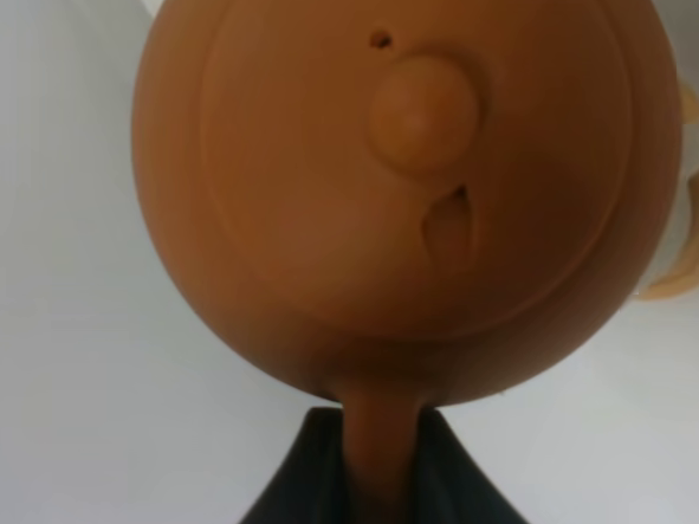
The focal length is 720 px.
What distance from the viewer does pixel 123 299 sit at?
40.0 centimetres

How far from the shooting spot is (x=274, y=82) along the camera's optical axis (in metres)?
0.090

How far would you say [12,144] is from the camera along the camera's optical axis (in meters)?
0.390

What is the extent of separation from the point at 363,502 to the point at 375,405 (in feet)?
0.041

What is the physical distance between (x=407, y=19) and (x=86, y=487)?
14.38 inches

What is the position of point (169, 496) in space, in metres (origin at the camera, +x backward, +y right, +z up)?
(-0.401, -0.099, -0.129)

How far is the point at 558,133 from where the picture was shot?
0.090m

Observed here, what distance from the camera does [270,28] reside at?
8.9 cm

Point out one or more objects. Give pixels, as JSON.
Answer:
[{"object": "teapot", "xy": [408, 175]}]

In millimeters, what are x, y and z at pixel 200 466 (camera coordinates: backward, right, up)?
(-407, -83, -114)

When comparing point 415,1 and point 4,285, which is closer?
point 415,1

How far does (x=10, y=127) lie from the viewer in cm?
39.2

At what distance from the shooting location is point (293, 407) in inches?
16.91

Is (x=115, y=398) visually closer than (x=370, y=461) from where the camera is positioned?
No

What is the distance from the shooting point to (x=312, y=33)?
0.088 metres

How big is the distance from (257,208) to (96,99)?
0.349 metres
